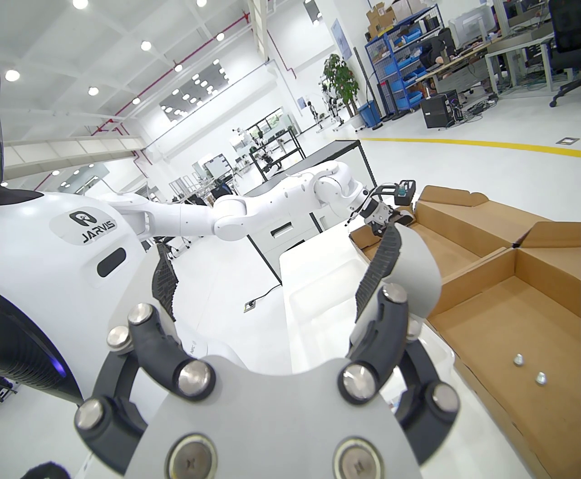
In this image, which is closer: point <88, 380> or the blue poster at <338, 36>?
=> point <88, 380>
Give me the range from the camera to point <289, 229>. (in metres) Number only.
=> 1.17
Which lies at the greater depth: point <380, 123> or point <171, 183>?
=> point <171, 183>
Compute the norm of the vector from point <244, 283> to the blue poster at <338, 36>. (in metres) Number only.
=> 4.77
